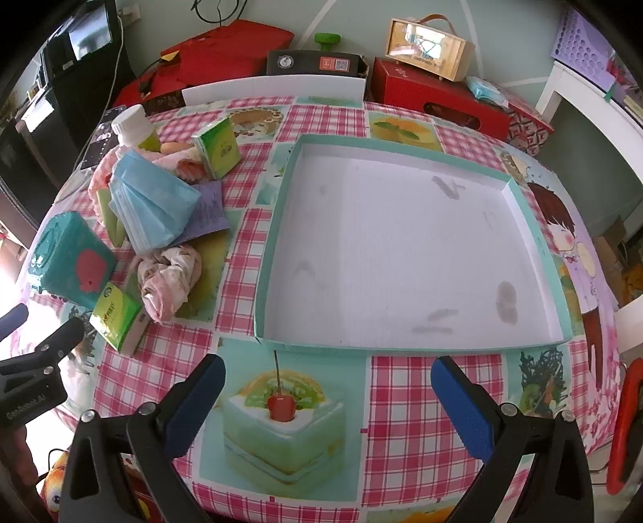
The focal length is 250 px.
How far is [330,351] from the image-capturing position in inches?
6.30

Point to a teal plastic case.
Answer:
[68,258]

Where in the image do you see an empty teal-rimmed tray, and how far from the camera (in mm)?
[277, 209], 199 mm

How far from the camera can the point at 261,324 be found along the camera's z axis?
0.542 ft

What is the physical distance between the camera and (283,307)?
181 millimetres

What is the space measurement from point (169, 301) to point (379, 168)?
0.810 feet

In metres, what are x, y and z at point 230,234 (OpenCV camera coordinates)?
(-0.086, -0.045, 0.210)

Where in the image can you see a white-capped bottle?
(135, 129)

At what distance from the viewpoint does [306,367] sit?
0.16 meters

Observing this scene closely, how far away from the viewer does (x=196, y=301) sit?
183 mm

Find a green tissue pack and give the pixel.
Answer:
(117, 318)

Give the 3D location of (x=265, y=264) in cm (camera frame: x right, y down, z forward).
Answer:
(-4.4, -1.5, 17.9)

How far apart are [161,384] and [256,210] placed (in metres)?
0.18

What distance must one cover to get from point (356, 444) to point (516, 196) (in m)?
0.33

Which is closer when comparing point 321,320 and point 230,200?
point 321,320

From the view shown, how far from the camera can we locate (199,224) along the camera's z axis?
7.49 inches

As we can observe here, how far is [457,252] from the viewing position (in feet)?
0.69

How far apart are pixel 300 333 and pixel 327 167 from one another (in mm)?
182

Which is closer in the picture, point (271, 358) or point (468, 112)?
point (271, 358)

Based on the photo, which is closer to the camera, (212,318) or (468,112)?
(212,318)

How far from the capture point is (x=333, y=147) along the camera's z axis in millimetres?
247
